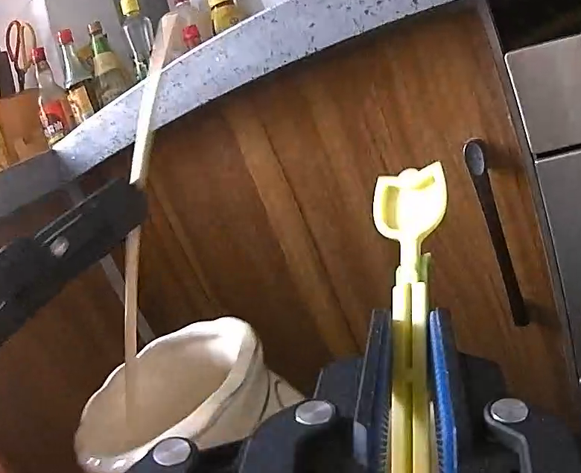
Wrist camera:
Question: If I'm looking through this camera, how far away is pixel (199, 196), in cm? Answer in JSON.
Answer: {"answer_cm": 42.8}

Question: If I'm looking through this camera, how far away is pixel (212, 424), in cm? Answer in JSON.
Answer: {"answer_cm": 12.5}

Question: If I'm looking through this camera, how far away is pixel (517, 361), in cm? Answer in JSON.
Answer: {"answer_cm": 35.2}

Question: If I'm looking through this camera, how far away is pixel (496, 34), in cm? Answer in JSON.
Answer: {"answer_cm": 26.4}

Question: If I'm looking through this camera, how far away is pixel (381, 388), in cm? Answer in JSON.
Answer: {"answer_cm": 9.0}

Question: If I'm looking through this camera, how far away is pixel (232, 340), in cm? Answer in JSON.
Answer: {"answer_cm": 17.1}

